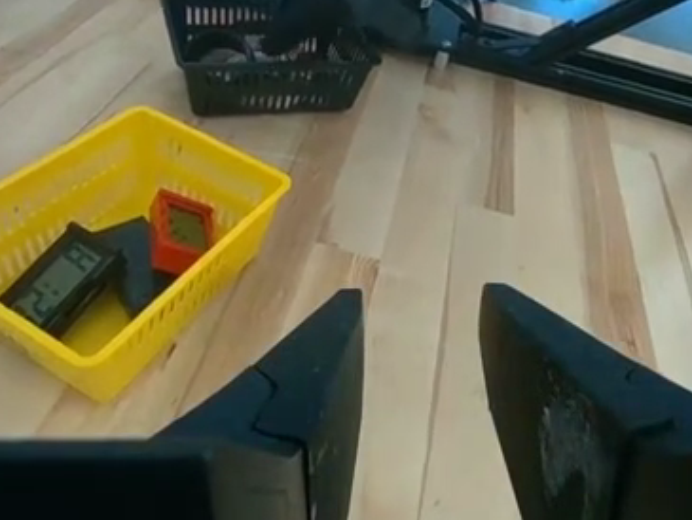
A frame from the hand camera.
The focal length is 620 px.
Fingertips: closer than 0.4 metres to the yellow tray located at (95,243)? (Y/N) Y
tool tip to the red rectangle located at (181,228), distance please 0.267 metres
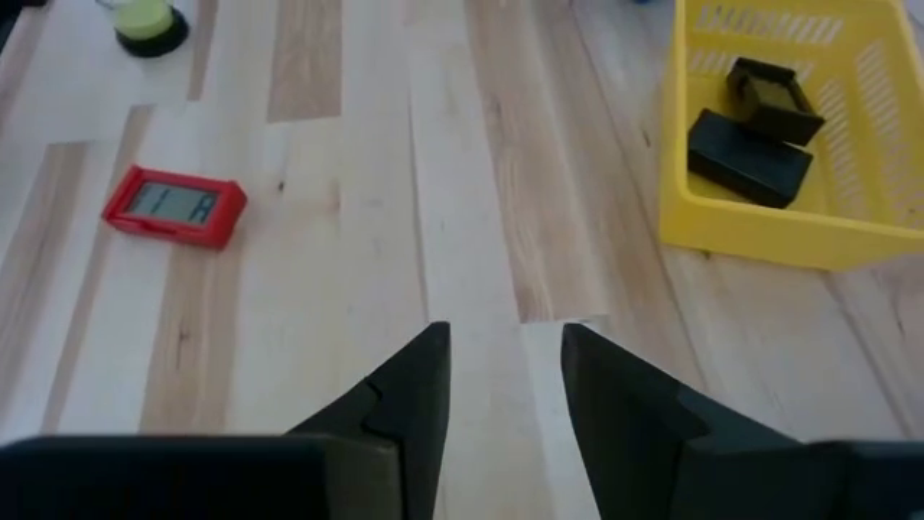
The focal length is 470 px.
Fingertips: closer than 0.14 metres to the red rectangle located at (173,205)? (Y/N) N
